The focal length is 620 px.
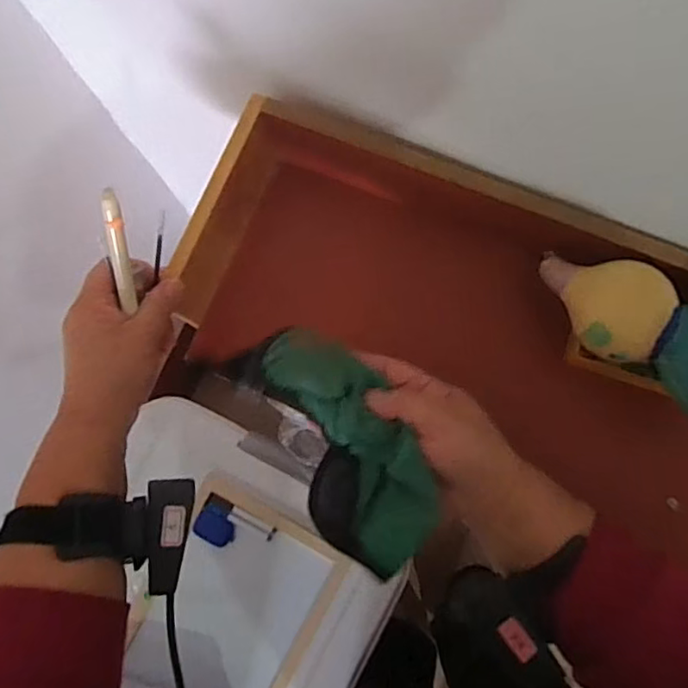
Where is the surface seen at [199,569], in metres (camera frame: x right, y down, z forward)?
(-0.206, 0.321, 0.876)

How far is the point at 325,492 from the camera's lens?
0.416m

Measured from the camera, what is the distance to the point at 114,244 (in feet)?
1.235

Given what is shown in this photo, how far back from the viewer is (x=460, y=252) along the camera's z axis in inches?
21.86

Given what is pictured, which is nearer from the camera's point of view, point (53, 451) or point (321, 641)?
point (53, 451)

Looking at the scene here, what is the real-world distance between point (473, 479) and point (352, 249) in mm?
277

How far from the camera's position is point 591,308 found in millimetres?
403

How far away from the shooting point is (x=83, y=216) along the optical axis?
0.679 m

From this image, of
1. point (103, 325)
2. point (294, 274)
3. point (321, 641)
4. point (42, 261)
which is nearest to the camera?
point (103, 325)

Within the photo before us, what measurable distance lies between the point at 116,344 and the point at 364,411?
6.41 inches

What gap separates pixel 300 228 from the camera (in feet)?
1.888

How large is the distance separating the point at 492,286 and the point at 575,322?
5.77 inches

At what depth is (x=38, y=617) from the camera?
342 mm

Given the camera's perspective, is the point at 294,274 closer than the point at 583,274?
No

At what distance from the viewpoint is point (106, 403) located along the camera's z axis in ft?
1.267

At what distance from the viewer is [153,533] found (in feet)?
1.257

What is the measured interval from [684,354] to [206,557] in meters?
0.715

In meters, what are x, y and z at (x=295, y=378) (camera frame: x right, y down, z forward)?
(-0.031, 0.022, 0.392)

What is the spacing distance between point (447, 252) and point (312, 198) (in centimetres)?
13.3

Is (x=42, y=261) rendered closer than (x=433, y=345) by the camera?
No

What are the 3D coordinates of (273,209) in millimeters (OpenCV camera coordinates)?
(-64, -122, 562)

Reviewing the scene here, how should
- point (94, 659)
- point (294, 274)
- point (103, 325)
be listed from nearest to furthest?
point (94, 659) → point (103, 325) → point (294, 274)

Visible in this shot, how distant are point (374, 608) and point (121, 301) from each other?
2.140ft
